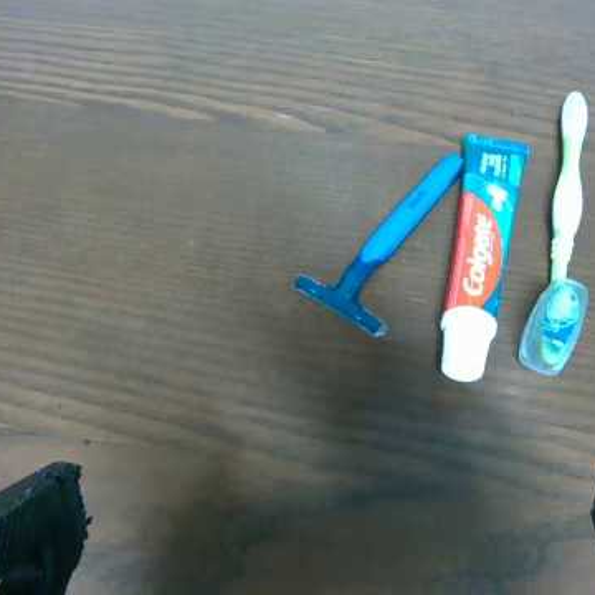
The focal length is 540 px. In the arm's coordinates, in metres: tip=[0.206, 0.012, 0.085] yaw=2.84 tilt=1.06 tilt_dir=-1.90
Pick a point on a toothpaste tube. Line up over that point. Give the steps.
Toothpaste tube: pixel (496, 157)
Spot straight below the gripper: (310, 568)
Gap right in the image ≈ 0.088 m
Gap up in the image ≈ 0.186 m
Image right, in the arm's axes = (cos(yaw), sin(yaw)) = (cos(2.84), sin(2.84)) = (-0.955, 0.297)
Image up, in the arm's axes = (-sin(yaw), cos(yaw)) = (-0.297, -0.955)
Move = gap right × image right + gap up × image up = 0.088 × (-0.955, 0.297) + 0.186 × (-0.297, -0.955) = (-0.139, -0.151) m
New position = tip + move = (0.206, 0.012) + (-0.139, -0.151) = (0.067, -0.139) m
Length of the move = √((-0.139)² + (-0.151)²) = 0.205 m
Lined up already (within 0.02 m)? 0.205 ≥ 0.02, so no
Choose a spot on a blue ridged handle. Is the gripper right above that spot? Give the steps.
Blue ridged handle: pixel (397, 228)
Spot straight below the gripper: (310, 568)
Gap right in the image ≈ 0.034 m
Gap up in the image ≈ 0.134 m
Image right, in the arm's axes = (cos(yaw), sin(yaw)) = (cos(2.84), sin(2.84)) = (-0.955, 0.297)
Image up, in the arm's axes = (-sin(yaw), cos(yaw)) = (-0.297, -0.955)
Move = gap right × image right + gap up × image up = 0.034 × (-0.955, 0.297) + 0.134 × (-0.297, -0.955) = (-0.072, -0.118) m
New position = tip + move = (0.206, 0.012) + (-0.072, -0.118) = (0.134, -0.106) m
Length of the move = √((-0.072)² + (-0.118)²) = 0.138 m
Lined up (within 0.02 m)? 0.138 ≥ 0.02, so no
